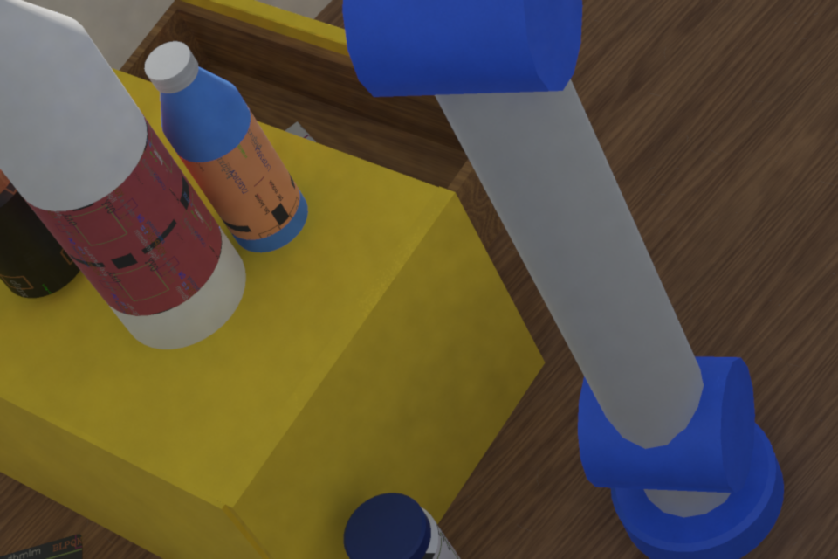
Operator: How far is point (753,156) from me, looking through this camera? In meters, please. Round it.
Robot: Approximately 1.6 m.
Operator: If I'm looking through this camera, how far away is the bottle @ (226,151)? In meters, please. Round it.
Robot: Approximately 1.3 m.
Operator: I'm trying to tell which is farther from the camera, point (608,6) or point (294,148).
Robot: Point (608,6).
